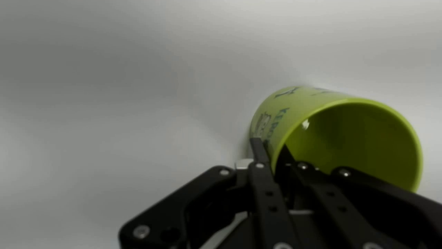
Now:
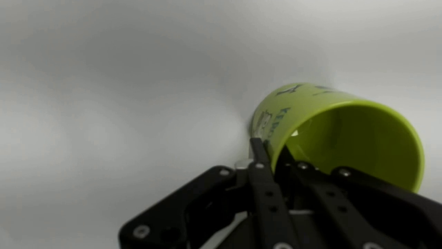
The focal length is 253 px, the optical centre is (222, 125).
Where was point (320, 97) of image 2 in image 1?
moved
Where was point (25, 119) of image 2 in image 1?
hidden
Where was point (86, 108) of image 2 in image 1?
hidden
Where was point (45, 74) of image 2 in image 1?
hidden
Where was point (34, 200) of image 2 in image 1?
out of view
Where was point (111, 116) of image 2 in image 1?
hidden
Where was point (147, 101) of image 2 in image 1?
hidden
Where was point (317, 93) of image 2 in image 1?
moved
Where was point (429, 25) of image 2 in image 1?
out of view
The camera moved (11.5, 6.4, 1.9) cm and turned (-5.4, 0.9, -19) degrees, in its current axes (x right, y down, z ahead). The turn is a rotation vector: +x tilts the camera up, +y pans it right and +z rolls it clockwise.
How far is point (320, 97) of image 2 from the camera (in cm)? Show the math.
Match in image 1: it moved, so can't triangulate
Depth by eye ~ 14.7 cm
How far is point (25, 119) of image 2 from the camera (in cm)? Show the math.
Match in image 1: hidden, so can't triangulate
Depth by eye ~ 23.1 cm
